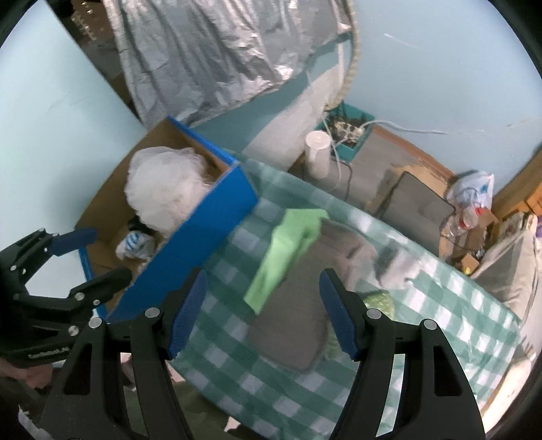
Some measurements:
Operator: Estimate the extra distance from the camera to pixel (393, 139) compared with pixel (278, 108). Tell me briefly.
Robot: With pixel (278, 108) set to zero depth, pixel (393, 139) sits at 0.293 meters.
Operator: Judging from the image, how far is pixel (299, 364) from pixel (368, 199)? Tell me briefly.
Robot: The segment joining pixel (299, 364) and pixel (368, 199) has a length of 0.994 meters.
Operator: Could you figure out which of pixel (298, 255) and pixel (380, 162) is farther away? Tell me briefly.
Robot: Of pixel (298, 255) and pixel (380, 162), the camera is farther from pixel (380, 162).
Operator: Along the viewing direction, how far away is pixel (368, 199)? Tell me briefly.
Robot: In camera coordinates, pixel (368, 199) has a depth of 1.017 meters.
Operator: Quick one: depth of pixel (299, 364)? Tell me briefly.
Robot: Pixel (299, 364) lies at roughly 0.221 meters from the camera.
